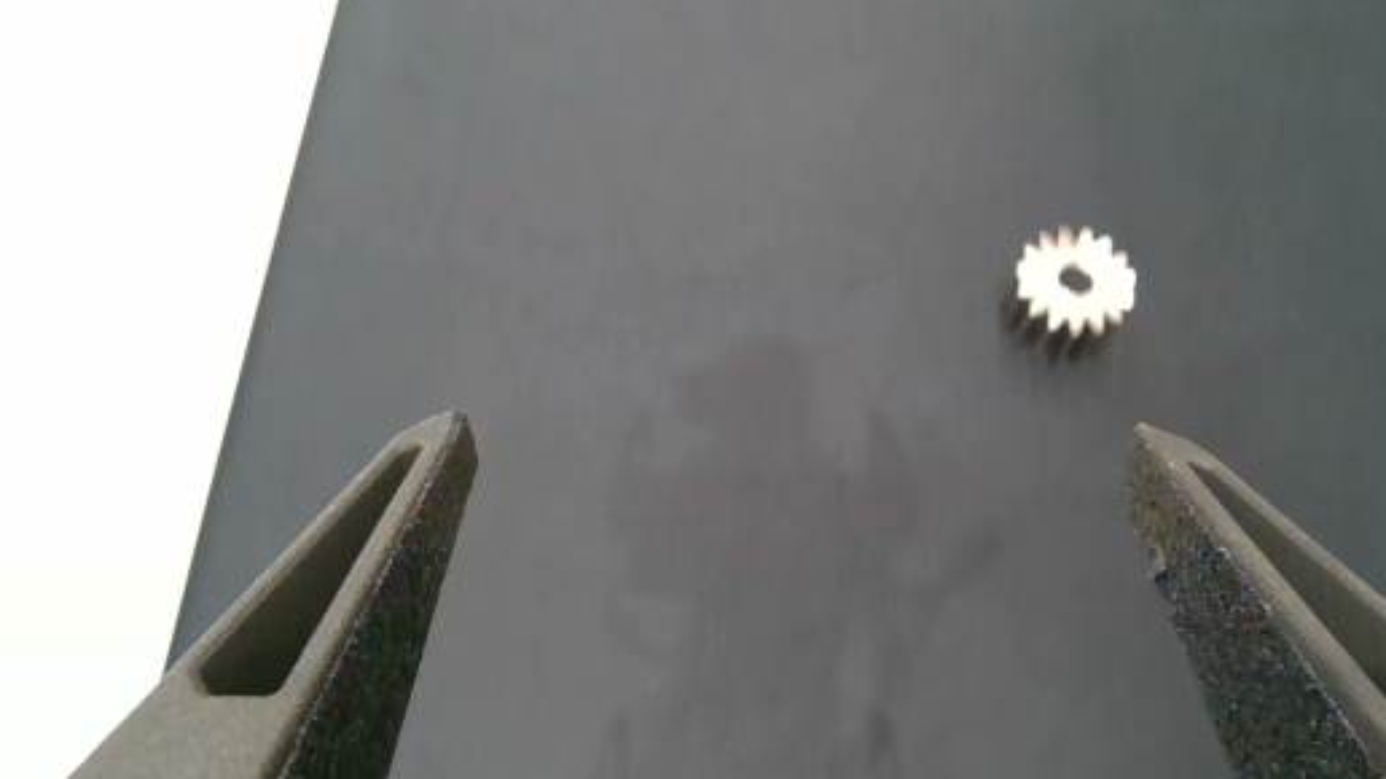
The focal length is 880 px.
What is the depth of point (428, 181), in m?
0.43
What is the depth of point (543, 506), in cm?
37.7
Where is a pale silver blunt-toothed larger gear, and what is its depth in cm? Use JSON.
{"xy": [1075, 272], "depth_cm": 37.8}
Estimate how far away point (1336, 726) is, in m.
0.08
